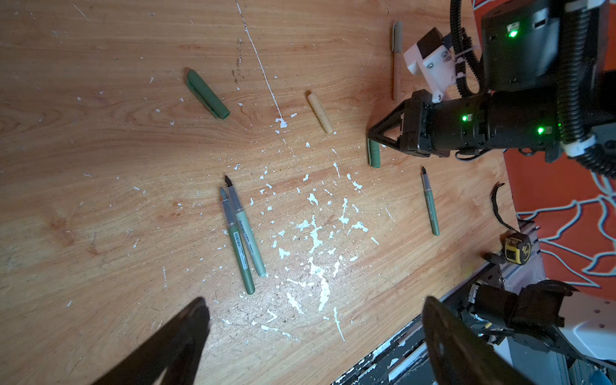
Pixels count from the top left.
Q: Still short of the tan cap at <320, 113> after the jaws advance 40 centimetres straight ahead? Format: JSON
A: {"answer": false}
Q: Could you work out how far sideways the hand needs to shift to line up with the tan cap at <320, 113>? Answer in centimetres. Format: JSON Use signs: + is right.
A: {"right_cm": 1.3}
